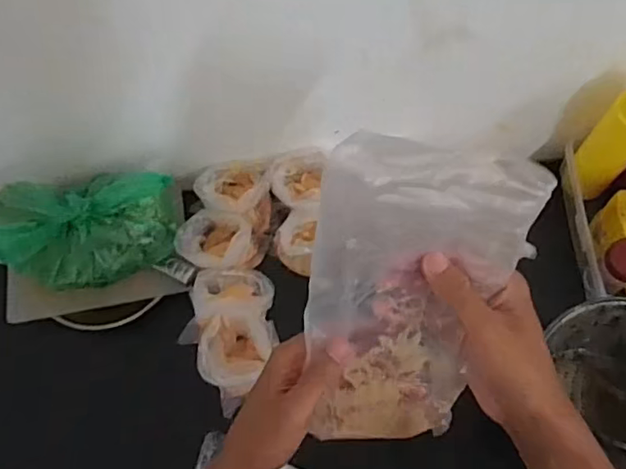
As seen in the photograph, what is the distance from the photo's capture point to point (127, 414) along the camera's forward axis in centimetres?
76.7

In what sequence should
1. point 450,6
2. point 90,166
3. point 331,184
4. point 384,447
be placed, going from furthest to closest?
1. point 90,166
2. point 384,447
3. point 450,6
4. point 331,184

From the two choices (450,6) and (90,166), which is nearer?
(450,6)

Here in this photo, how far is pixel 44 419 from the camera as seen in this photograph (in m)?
0.745

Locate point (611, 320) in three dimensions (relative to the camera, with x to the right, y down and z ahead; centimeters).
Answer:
(37.0, 10.6, 66.3)

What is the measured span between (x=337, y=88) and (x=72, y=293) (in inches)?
17.67

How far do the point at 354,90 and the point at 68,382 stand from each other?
1.743 feet

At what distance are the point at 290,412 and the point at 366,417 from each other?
8.9 cm

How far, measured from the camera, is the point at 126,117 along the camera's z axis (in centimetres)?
70.8

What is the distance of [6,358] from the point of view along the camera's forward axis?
759 mm

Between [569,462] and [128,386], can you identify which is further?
[128,386]

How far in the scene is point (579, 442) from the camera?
1.102ft

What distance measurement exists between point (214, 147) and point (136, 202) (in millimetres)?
126

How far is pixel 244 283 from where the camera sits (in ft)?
2.562

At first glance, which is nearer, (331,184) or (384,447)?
(331,184)

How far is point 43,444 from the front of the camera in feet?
2.418

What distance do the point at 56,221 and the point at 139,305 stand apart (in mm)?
159

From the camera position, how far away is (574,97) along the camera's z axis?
71.6 centimetres

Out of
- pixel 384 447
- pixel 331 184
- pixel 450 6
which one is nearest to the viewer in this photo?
pixel 331 184

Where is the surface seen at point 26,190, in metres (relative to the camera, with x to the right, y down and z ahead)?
(-0.353, -0.054, 0.719)

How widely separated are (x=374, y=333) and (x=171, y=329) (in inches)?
18.47

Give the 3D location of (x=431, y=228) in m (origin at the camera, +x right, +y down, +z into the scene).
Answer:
(0.074, -0.004, 0.345)

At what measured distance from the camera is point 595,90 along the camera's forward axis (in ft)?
2.312
